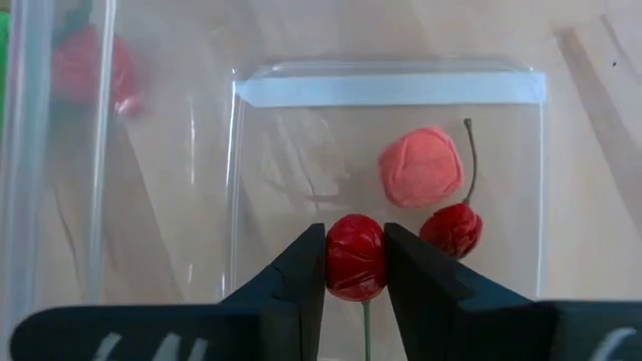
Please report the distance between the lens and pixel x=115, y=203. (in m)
0.14 m
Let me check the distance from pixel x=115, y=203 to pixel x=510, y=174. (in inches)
6 in
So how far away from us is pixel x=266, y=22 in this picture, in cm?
13 cm
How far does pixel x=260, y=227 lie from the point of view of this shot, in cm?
13 cm
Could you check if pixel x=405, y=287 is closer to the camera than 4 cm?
no
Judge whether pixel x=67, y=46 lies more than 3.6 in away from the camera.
yes
